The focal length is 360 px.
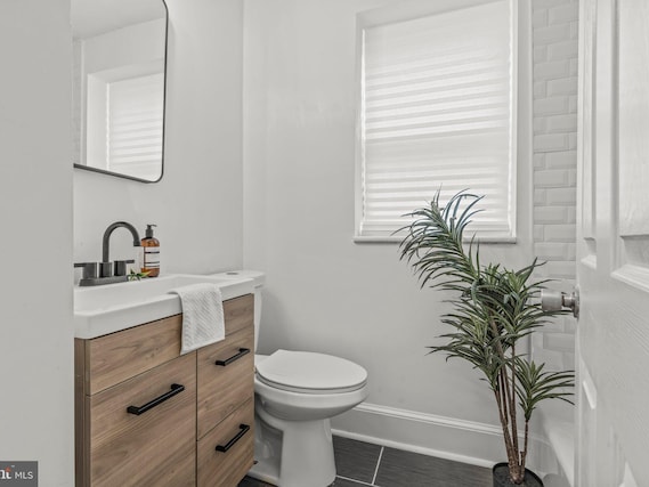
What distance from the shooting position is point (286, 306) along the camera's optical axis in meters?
2.11

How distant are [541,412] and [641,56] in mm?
1728

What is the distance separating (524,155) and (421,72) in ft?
2.25

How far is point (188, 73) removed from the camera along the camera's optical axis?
1816mm

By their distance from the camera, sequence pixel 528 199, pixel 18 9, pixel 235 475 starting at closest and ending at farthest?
pixel 18 9, pixel 235 475, pixel 528 199

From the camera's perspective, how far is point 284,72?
83.1 inches

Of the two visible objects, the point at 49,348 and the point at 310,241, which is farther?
the point at 310,241

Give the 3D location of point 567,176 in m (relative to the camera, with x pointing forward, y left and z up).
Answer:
(1.60, -1.07, 0.30)

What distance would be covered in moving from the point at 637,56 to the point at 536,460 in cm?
181

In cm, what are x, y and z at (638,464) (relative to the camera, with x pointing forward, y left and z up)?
(31, -27, -19)

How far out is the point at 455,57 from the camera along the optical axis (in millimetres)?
1857

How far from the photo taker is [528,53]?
5.46 feet

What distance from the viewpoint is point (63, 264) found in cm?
59

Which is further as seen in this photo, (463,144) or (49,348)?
(463,144)

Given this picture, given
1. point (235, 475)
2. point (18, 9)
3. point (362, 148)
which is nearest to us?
point (18, 9)

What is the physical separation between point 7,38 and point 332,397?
1365mm

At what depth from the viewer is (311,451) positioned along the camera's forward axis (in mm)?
1539

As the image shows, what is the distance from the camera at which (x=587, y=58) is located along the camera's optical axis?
0.60 metres

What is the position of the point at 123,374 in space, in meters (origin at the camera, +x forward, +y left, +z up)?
(0.90, 0.50, -0.33)

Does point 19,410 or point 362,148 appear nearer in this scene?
point 19,410

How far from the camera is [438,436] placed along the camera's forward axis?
1.79 m

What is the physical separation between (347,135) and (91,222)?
128cm

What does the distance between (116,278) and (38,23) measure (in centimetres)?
94
